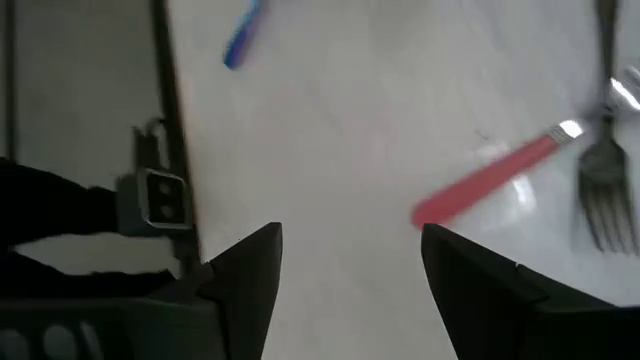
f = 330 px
If I rotate the picture 90 degrees clockwise, is the gripper below or above the red-handled fork at (x=491, y=180)?
above
If something struck the red-handled fork at (x=491, y=180) on its left as seen in the photo, would the red-handled fork at (x=491, y=180) move toward the middle or the edge of the frame?
the edge
